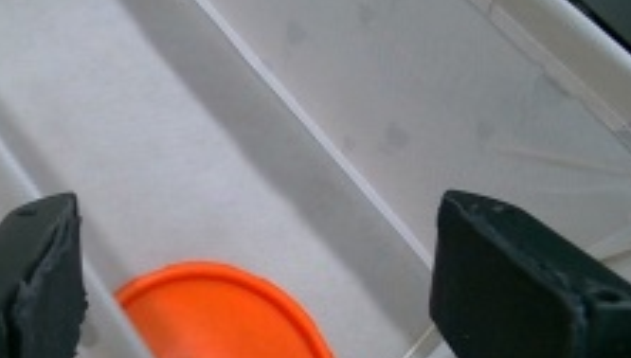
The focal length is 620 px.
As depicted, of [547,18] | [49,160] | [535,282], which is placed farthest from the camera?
[49,160]

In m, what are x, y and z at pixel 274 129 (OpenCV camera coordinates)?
(-0.031, -0.035, 0.444)

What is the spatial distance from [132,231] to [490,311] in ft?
0.990

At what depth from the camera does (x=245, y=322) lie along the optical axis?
1.112ft

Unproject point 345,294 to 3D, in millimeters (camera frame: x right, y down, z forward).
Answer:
(17, 73, 401)

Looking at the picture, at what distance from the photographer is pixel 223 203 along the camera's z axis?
39.7 centimetres

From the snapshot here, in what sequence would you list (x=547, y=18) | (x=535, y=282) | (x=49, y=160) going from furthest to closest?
(x=49, y=160) > (x=547, y=18) > (x=535, y=282)

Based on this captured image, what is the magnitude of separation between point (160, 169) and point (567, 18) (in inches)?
9.42

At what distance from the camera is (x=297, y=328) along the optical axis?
1.136ft

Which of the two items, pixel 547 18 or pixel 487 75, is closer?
pixel 547 18

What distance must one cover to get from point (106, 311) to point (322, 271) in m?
0.268

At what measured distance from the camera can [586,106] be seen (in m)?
0.337

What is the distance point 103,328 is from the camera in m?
0.144

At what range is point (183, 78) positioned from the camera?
435 millimetres

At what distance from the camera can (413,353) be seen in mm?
399

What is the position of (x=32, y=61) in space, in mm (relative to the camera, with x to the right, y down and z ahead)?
(-189, -80, 390)

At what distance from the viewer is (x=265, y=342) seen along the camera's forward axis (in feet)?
1.108

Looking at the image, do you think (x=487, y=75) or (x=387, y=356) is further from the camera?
(x=387, y=356)

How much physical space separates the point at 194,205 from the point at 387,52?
0.154 metres

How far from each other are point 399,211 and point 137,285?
19.5 cm

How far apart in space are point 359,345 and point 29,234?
1.077ft

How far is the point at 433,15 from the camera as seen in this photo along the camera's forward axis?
368mm

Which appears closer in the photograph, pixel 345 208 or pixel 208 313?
pixel 208 313
